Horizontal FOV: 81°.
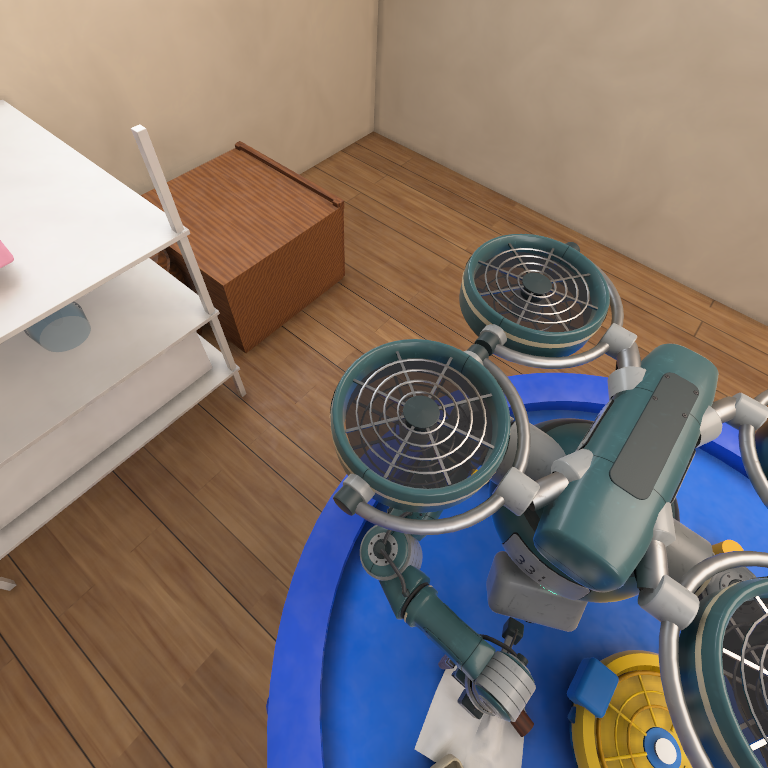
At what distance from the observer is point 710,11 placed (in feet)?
5.616

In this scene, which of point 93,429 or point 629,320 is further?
point 629,320

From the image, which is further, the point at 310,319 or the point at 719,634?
the point at 310,319

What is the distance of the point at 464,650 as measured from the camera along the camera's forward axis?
0.572m

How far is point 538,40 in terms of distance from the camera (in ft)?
6.992

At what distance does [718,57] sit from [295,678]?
8.293 ft

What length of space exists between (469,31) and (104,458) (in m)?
2.598

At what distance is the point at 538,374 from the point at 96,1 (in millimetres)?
1937

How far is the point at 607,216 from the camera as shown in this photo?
8.039 ft

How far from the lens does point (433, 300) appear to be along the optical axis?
7.400 feet

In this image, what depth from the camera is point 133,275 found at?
153.2 cm

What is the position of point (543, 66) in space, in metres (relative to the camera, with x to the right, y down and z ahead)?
(0.777, -1.547, 2.187)

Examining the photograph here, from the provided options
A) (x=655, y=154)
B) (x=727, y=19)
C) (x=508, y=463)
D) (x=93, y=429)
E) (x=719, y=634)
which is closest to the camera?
(x=719, y=634)

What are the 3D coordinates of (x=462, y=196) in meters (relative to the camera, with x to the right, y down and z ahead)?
(0.480, -1.147, 2.745)

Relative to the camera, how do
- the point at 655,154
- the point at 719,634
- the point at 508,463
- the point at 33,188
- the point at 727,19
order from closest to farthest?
the point at 719,634
the point at 508,463
the point at 33,188
the point at 727,19
the point at 655,154

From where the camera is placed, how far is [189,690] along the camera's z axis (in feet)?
4.372

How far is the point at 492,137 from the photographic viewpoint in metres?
2.580

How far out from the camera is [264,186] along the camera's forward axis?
2000 millimetres

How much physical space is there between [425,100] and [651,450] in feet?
9.150

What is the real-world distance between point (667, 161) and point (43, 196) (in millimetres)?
2491

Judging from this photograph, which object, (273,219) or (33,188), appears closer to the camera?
(33,188)

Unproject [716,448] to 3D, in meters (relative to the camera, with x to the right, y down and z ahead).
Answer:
(0.755, 0.146, 1.019)

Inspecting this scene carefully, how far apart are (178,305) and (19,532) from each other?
2.747ft
